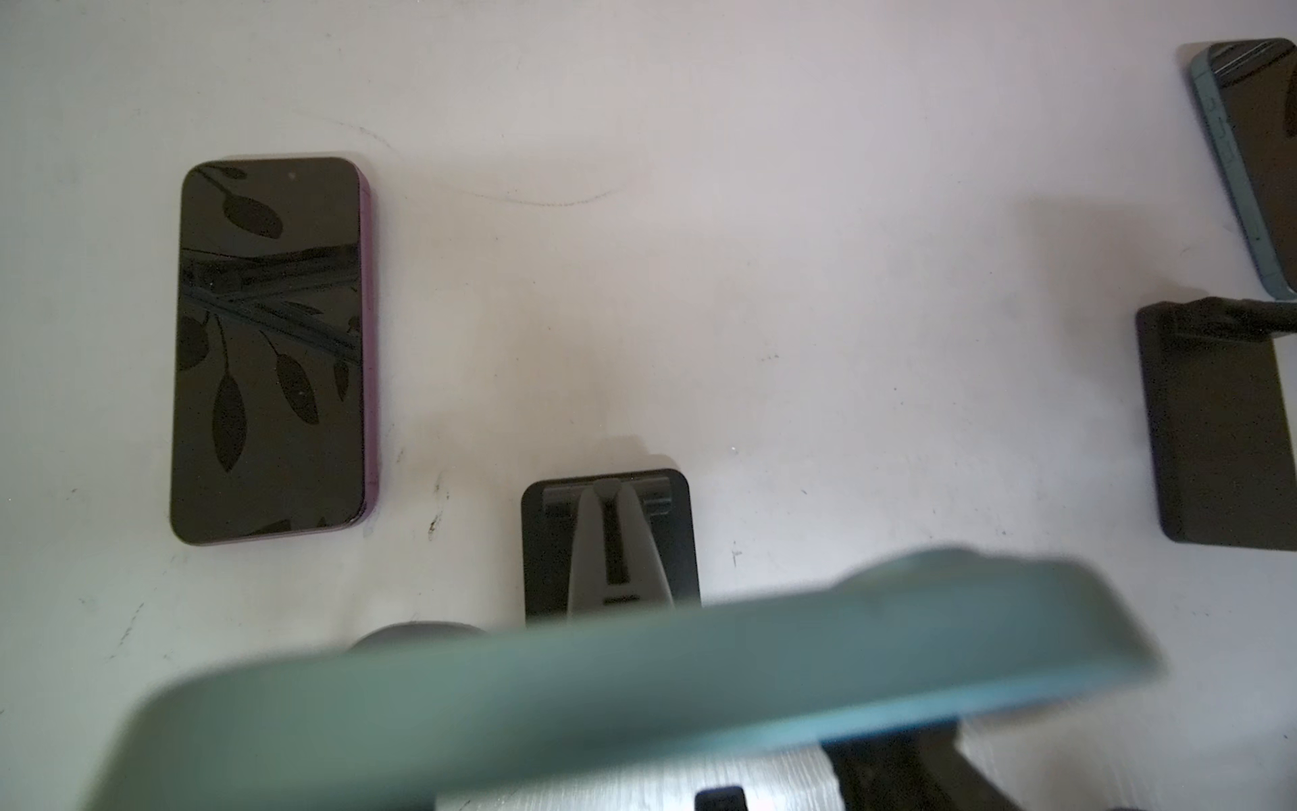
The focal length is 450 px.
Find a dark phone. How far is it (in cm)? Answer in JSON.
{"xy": [272, 429], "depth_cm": 17.8}
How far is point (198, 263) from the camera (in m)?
0.18
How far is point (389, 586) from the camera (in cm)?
17.9
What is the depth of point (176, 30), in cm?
20.7
